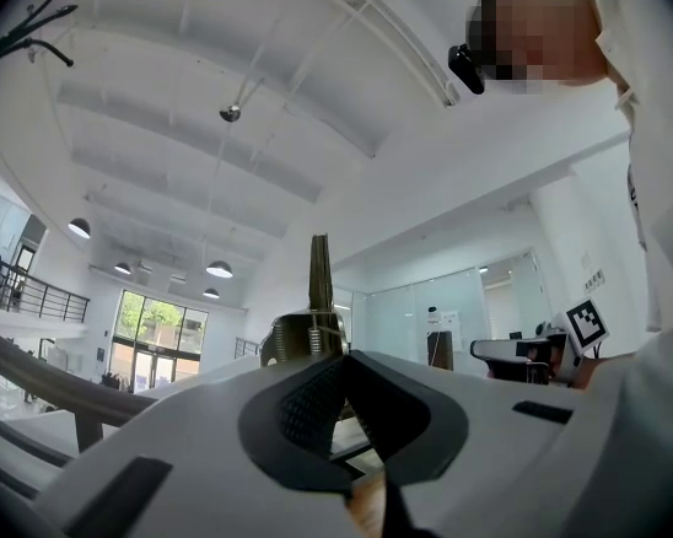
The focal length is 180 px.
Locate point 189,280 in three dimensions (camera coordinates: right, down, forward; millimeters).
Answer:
(-4851, 435, 5264)

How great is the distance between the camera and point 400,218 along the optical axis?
1.684 meters

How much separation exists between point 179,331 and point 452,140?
851.2 centimetres

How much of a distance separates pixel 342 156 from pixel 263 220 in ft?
7.810

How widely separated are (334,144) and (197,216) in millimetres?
3526

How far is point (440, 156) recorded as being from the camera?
4.708 ft

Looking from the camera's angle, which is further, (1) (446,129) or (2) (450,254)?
(2) (450,254)

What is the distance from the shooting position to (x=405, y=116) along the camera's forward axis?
1.799 meters

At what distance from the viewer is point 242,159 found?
2.565m

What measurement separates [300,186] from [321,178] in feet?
1.439

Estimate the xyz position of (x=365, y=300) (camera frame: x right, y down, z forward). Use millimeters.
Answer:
(689, 759, 4387)

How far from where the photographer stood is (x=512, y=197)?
101.6 centimetres

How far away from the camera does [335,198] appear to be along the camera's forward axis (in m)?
2.822

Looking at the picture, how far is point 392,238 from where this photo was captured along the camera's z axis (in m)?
1.759

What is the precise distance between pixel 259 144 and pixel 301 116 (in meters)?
0.932

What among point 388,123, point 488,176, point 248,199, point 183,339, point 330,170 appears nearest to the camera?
point 488,176

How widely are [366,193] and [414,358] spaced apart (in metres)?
2.993

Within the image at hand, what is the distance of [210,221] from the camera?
3.716 m

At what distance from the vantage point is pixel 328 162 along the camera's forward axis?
2639 mm

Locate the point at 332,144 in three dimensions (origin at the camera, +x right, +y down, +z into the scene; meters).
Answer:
(-0.073, -1.737, 2.264)

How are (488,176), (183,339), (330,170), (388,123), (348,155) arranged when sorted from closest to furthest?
1. (488,176)
2. (388,123)
3. (348,155)
4. (330,170)
5. (183,339)

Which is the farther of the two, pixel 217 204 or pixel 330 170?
pixel 217 204

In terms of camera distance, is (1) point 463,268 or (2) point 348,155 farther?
(1) point 463,268
